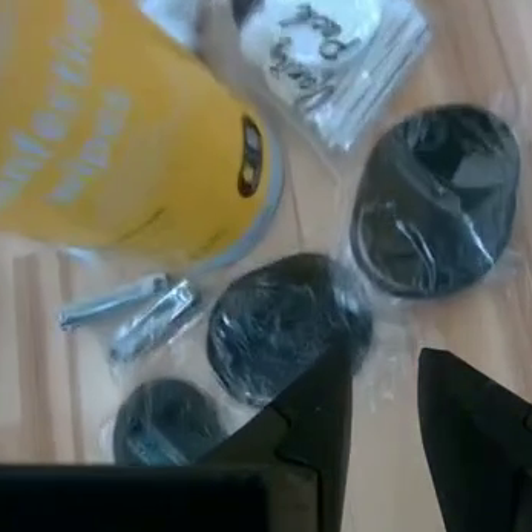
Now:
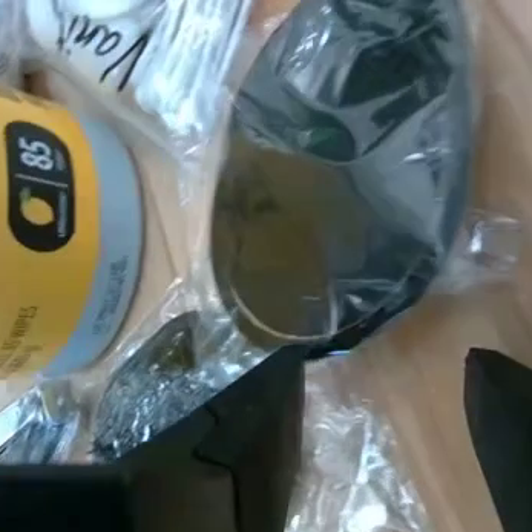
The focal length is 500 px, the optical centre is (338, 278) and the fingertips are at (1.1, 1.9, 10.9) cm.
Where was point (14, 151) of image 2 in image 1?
[245, 135]
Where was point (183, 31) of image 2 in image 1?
[353, 89]
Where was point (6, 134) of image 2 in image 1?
[243, 123]
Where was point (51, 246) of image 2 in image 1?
[247, 194]
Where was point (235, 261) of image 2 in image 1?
[375, 240]
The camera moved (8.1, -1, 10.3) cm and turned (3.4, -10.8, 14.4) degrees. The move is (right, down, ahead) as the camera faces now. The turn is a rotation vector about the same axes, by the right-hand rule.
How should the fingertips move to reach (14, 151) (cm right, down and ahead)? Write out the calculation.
Same point in image 1: (245, 135)
Lens distortion: small
Corrected for the turn = (245, 135) rotated by (-3.4, 10.8, -14.4) degrees = (312, 184)
Shift in x = 312 - 14 = 298 px
Pixels from centre = 312 - 338 = -26 px
Depth = (focal length · move right - pixels from centre · move ahead) / shift = (500 · 8.1 - (-26) · 10.3) / 298 = (4050 - (-267.8)) / 298 = 4317.8 / 298 = 14.5 cm
Right of the camera = (x - centre x) · depth / focal length = (14 - 338) · 14.5 / 500 = -9.4 cm
Down from the camera = (y - centre y) · depth / focal length = (151 - 278) · 14.5 / 500 = -3.7 cm
Offset = (right, down, depth) - fingertips = (-9.4, -3.7, 14.5) - (1.1, 1.9, 10.9) = (-10.5, -5.6, 3.6) cm
Between the fingers? no
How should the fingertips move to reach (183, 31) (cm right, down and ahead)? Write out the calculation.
Same point in image 1: (353, 89)
Lens distortion: small
Corrected for the turn = (353, 89) rotated by (-3.4, 10.8, -14.4) degrees = (403, 110)
Shift in x = 403 - 183 = 220 px
Pixels from centre = 403 - 338 = 65 px
Depth = (focal length · move right - pixels from centre · move ahead) / shift = (500 · 8.1 - 65 · 10.3) / 220 = (4050 - 669.5) / 220 = 3380.5 / 220 = 15.4 cm
Right of the camera = (x - centre x) · depth / focal length = (183 - 338) · 15.4 / 500 = -4.8 cm
Down from the camera = (y - centre y) · depth / focal length = (31 - 278) · 15.4 / 500 = -7.6 cm
Offset = (right, down, depth) - fingertips = (-4.8, -7.6, 15.4) - (1.1, 1.9, 10.9) = (-5.9, -9.5, 4.5) cm
Between the fingers? no
